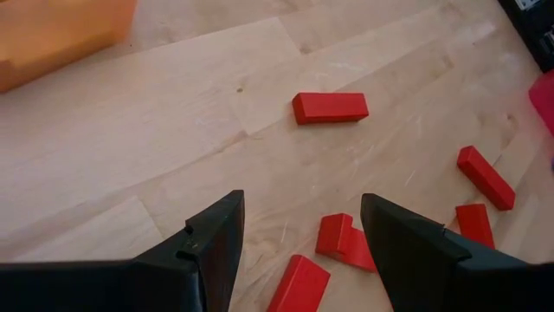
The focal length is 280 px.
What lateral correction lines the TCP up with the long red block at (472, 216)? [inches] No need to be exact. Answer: 8 in to the right
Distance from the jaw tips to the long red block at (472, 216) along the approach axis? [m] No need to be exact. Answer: 0.17 m
